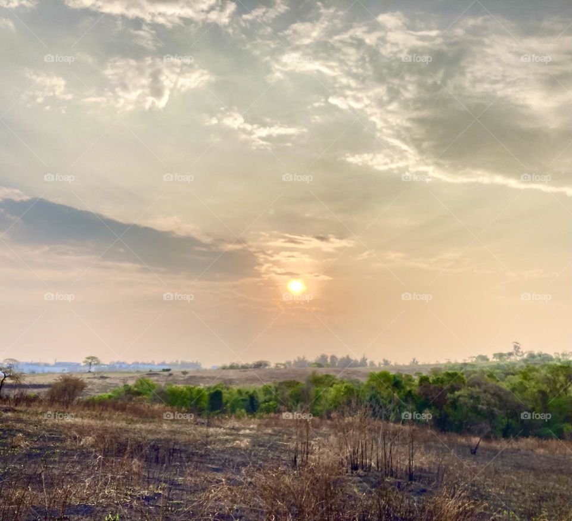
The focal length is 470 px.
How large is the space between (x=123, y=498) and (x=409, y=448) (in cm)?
1074

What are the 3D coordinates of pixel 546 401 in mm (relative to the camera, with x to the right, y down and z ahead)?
(22141, 12022, 40250)

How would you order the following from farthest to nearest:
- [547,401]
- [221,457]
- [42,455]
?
1. [547,401]
2. [221,457]
3. [42,455]

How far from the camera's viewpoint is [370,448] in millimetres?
15617

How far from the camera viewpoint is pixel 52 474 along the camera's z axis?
10.2 metres

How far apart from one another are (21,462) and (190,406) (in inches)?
1183

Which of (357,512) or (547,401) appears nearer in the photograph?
(357,512)

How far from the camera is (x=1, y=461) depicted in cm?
1158

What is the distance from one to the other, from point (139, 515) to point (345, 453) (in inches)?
310

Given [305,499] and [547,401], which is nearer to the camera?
[305,499]

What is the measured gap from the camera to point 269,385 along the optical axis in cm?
5397

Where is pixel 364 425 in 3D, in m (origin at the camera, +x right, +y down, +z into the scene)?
(2.50, 5.26, 15.06)

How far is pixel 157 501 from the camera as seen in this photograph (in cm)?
949

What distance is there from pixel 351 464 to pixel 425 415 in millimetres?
20116

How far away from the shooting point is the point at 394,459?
52.9 feet

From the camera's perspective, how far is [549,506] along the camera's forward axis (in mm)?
13406

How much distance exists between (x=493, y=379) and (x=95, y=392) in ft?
177

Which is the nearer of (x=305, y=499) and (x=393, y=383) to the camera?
(x=305, y=499)

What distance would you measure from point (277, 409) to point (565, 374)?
85.7 feet

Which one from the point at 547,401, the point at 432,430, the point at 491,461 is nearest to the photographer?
the point at 491,461

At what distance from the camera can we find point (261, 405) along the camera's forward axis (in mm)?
44906

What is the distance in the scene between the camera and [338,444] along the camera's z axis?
15734 mm

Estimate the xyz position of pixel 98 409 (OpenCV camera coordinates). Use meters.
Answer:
(-11.26, 8.92, 28.31)
